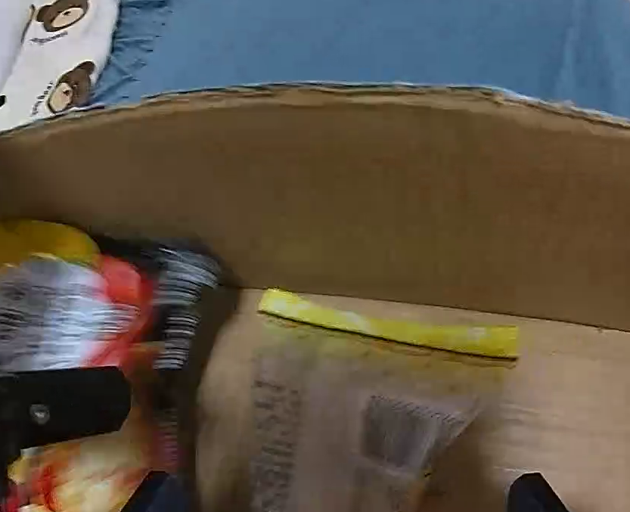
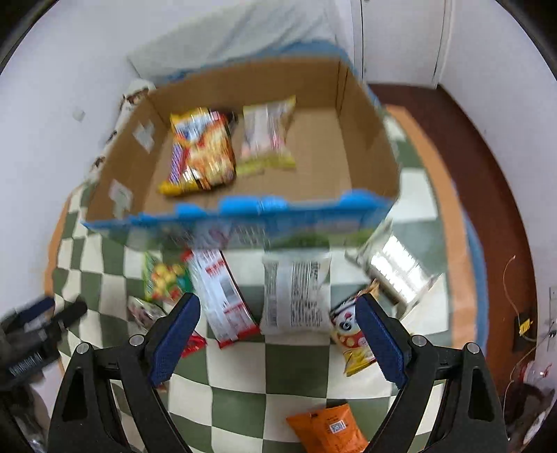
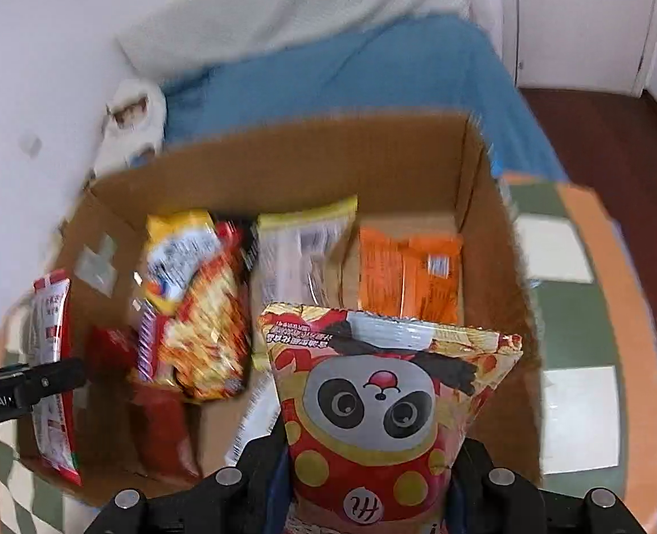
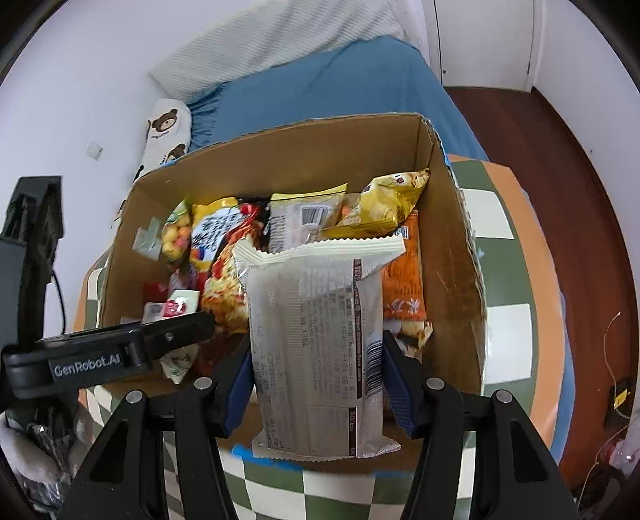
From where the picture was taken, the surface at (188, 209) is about 273 millimeters away.
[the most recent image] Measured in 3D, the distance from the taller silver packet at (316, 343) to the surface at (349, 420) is 40 millimeters.
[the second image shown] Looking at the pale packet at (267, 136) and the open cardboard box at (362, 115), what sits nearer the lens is the open cardboard box.
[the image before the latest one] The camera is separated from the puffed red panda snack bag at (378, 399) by 78 millimeters.
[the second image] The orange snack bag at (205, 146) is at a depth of 294 millimeters.
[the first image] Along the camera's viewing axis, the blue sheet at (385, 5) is 873 millimeters out.
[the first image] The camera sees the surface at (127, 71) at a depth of 1031 millimeters.
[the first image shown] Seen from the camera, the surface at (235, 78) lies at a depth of 873 millimeters.
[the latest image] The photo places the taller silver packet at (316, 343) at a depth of 98 millimeters.
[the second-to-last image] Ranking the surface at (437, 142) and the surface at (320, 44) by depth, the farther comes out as the surface at (320, 44).
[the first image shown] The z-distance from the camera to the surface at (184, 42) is 1005 millimeters.
